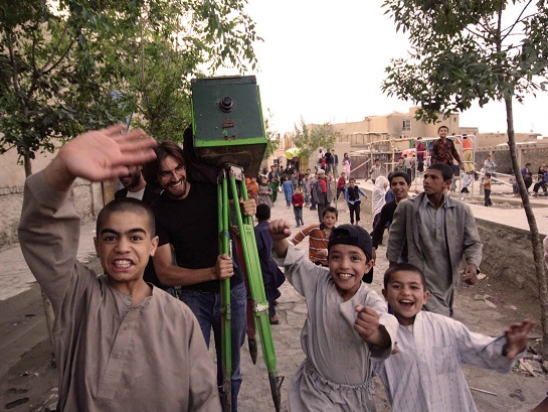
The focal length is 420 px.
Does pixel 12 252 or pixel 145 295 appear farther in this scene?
pixel 12 252

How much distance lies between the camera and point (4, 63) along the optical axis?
13.5 ft

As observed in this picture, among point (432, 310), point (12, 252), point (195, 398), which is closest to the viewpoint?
point (195, 398)

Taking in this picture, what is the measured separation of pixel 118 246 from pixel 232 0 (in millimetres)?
4018

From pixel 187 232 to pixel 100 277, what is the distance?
1.02m

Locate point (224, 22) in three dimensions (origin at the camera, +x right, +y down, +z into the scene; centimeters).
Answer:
(-54, -199, 448)

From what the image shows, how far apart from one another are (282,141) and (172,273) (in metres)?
66.9

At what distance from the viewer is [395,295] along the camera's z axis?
90.3 inches

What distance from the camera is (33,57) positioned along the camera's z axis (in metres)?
4.15

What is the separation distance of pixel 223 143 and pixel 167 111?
924 centimetres

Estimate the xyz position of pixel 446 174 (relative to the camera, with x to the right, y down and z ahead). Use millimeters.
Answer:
(1437, -267, 3667)

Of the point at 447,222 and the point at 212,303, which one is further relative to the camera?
the point at 447,222

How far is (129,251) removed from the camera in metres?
1.56

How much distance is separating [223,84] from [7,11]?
2.37 m

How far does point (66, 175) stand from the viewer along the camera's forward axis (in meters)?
1.22

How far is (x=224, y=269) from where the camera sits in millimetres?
2309

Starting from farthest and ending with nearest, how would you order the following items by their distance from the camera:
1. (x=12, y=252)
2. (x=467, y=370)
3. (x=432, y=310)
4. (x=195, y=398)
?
(x=12, y=252)
(x=467, y=370)
(x=432, y=310)
(x=195, y=398)

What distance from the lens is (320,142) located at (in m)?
42.4

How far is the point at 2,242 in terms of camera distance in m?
9.97

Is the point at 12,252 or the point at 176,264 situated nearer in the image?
the point at 176,264

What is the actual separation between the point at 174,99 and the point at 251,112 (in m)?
9.01

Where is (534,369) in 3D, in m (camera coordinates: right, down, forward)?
(2.41, 1.51, 4.24)

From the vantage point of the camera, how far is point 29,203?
4.10 ft
